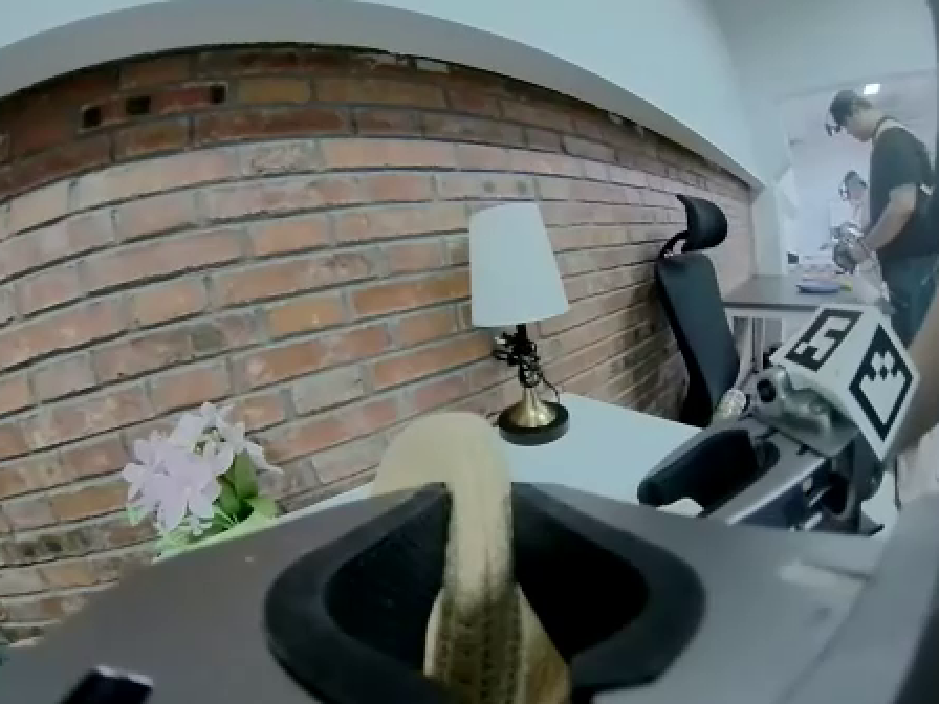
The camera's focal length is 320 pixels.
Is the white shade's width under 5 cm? no
